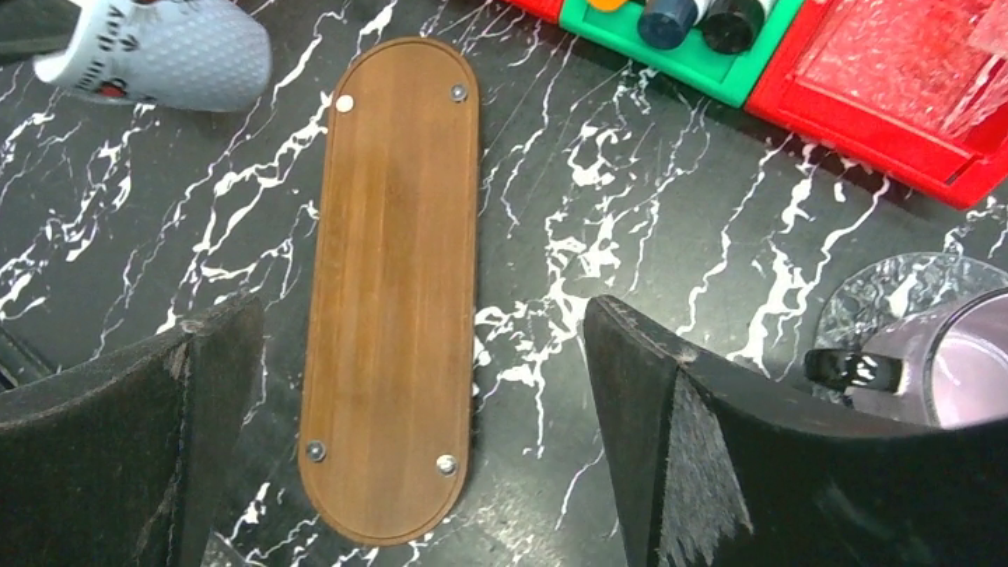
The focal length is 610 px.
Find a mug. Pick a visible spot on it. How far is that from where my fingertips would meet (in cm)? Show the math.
Where the fingertips would meet: pixel (419, 309), depth ≈ 14.9 cm
Mug: pixel (168, 48), depth ≈ 25.9 cm
Ahead = object depth − fingertip depth = 25.9 − 14.9 = 11.0 cm
Right of the fingertips ≈ -11.4 cm
Down from the fingertips ≈ -9.9 cm
Straight-line distance = √(ahead² + right² + down²) = √(11.0² + (-11.4)² + (-9.9)²) = 18.7 cm
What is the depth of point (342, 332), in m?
0.364
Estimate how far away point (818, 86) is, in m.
0.315
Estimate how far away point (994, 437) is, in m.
0.041
